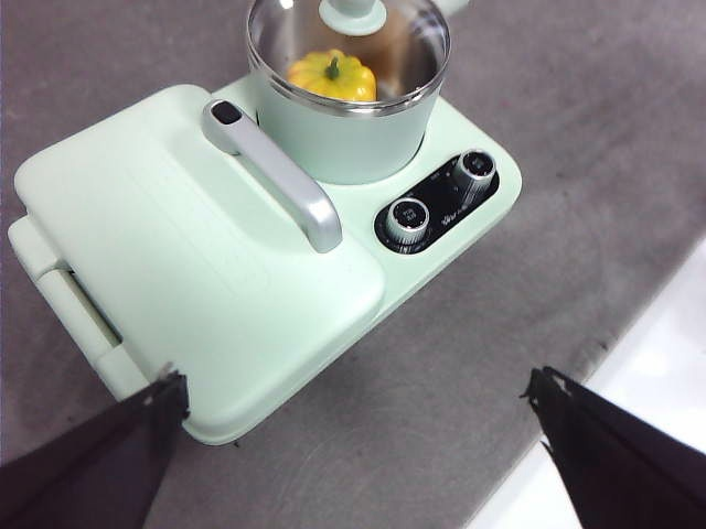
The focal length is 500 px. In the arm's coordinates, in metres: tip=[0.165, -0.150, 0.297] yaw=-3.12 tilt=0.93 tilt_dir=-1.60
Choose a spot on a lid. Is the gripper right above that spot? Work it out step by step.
Lid: pixel (403, 44)
Where the gripper would land: (338, 517)
Gap right in the picture ≈ 0.042 m
Gap up in the picture ≈ 0.322 m
Picture right, in the arm's axes = (cos(yaw), sin(yaw)) = (cos(-3.12), sin(-3.12)) = (-1.000, -0.022)
Picture up, in the arm's axes = (-sin(yaw), cos(yaw)) = (0.022, -1.000)
Move = gap right · picture right + gap up · picture up = 0.042 · (-1.000, -0.022) + 0.322 · (0.022, -1.000) = (-0.035, -0.323) m
New position = tip + move = (0.165, -0.150) + (-0.035, -0.323) = (0.130, -0.473) m
Length of the move = √((-0.035)² + (-0.323)²) = 0.325 m
Lined up (within 0.02 m)? 0.325 ≥ 0.02, so no
